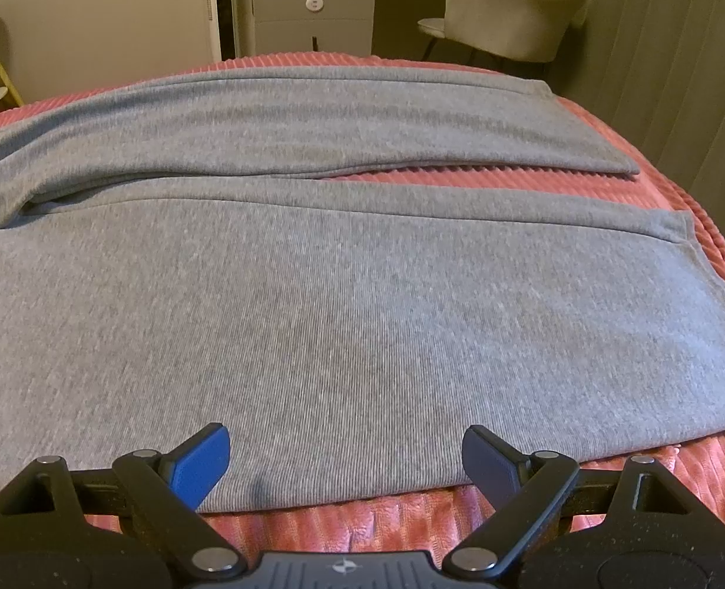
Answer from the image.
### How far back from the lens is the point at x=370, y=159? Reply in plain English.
0.337 m, roughly.

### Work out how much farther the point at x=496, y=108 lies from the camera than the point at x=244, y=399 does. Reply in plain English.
Roughly 0.265 m farther from the camera.

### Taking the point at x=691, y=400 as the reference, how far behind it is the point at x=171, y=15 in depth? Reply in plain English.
Approximately 1.225 m.

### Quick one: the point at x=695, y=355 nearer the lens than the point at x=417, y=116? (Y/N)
Y.

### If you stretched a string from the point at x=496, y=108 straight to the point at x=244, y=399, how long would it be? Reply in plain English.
About 0.424 m.

